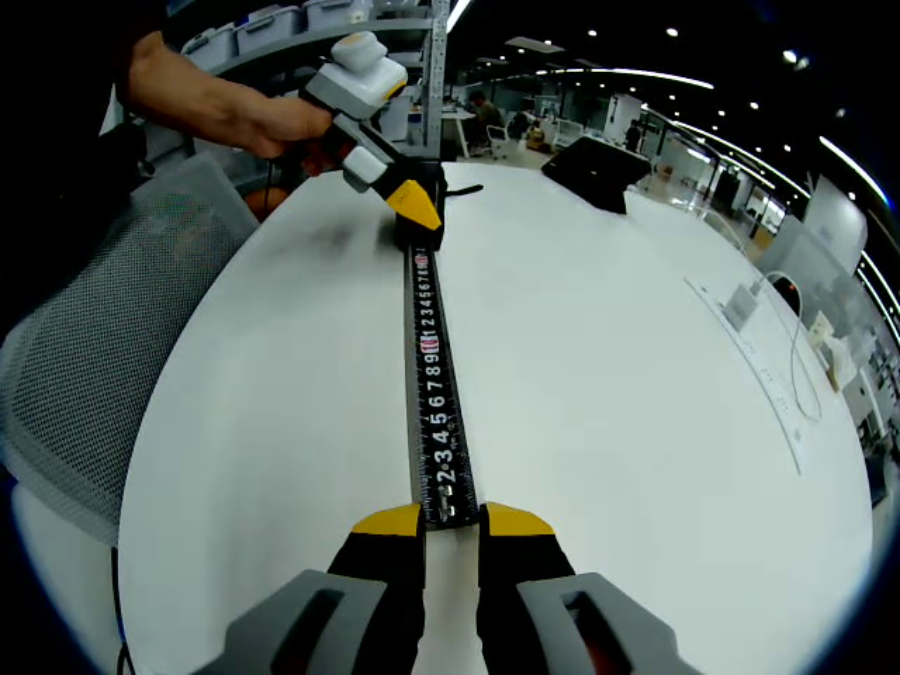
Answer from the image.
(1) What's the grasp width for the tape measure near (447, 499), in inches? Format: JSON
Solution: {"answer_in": 1.0}
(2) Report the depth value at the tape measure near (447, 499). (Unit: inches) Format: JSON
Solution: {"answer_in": 4.5}
